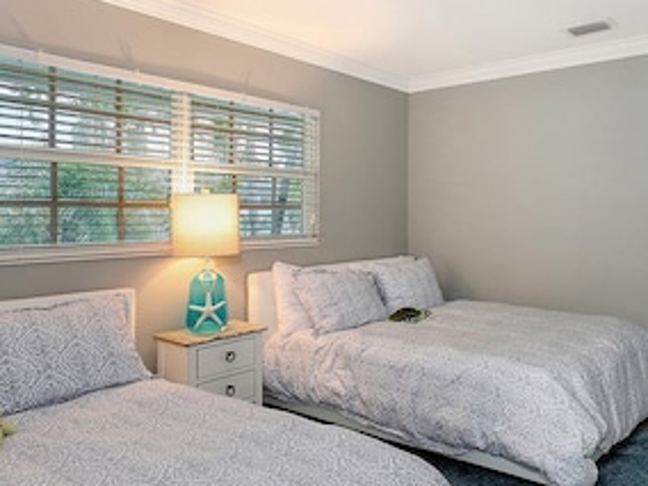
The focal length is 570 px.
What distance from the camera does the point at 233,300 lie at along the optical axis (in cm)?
367

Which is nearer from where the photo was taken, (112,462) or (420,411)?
(112,462)

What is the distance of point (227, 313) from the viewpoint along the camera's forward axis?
11.7 feet

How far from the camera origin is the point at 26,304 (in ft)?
9.60

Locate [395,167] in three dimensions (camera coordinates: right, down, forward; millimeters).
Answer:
(630, -627, 4663)

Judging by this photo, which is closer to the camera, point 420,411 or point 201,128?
point 420,411

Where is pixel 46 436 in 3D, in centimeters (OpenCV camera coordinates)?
(-81, 60, 210)

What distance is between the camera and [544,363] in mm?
2405

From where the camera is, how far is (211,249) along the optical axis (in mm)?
3220

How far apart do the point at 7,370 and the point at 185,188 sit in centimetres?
134

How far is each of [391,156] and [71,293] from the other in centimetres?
246

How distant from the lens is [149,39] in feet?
10.9

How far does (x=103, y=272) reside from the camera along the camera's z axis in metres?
3.23

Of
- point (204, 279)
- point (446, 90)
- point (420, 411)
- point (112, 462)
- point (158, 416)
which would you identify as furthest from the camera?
point (446, 90)

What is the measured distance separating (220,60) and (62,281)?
148 cm

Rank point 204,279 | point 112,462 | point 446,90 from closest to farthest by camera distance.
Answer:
1. point 112,462
2. point 204,279
3. point 446,90

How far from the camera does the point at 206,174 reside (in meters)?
3.57

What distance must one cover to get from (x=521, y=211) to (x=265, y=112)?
1912 mm

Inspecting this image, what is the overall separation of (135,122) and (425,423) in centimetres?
214

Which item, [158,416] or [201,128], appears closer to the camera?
[158,416]

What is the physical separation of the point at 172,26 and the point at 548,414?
9.26ft

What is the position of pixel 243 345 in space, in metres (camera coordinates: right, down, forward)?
(-0.37, 0.54, 3.25)

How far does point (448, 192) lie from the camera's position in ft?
14.7
